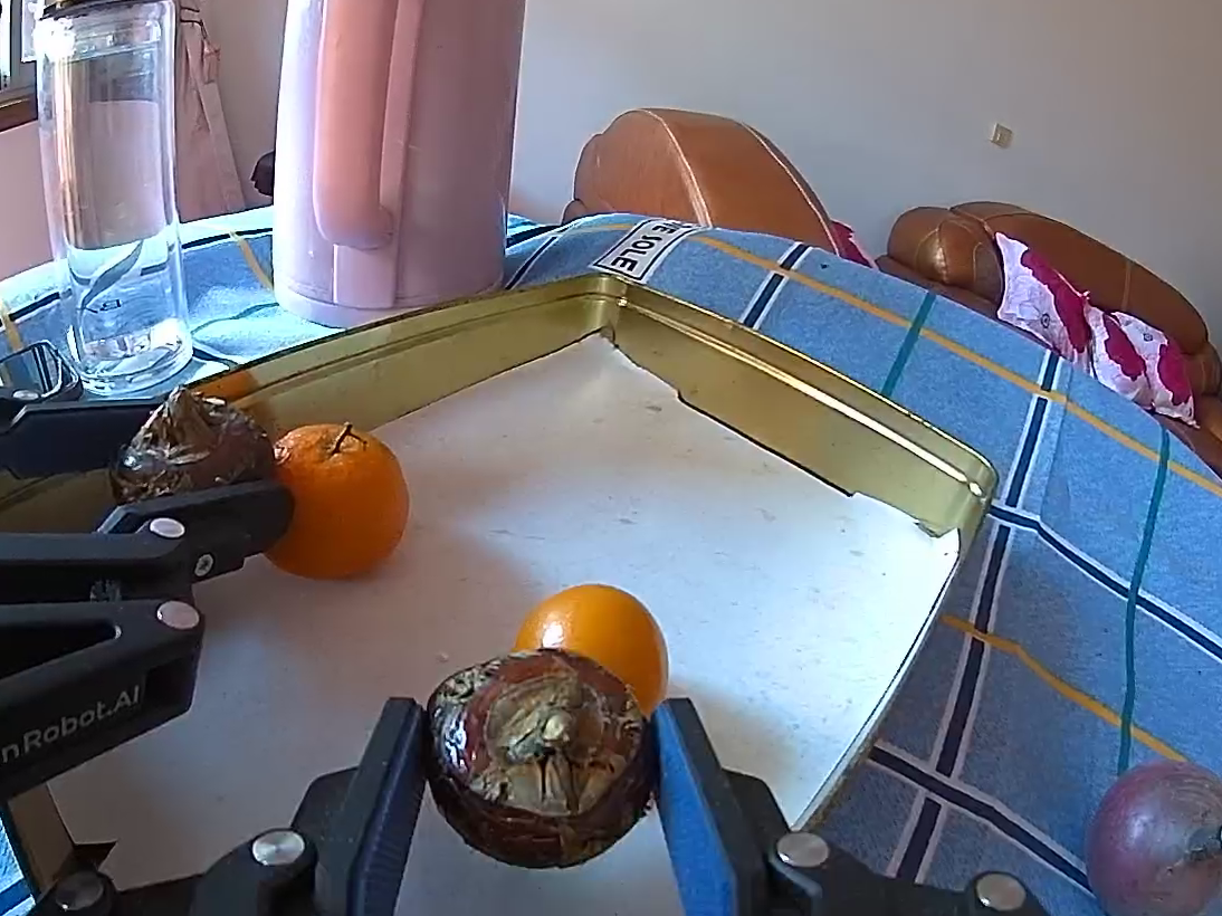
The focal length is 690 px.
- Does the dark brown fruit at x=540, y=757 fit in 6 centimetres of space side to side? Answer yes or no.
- Yes.
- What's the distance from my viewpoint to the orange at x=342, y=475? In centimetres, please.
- ~17.3 centimetres.
